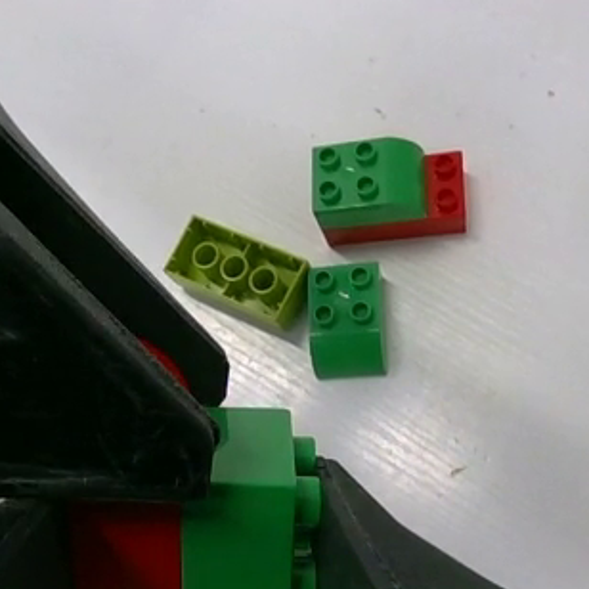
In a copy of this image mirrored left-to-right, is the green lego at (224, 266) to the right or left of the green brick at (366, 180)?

right

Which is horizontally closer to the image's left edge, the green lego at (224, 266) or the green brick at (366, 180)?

the green lego

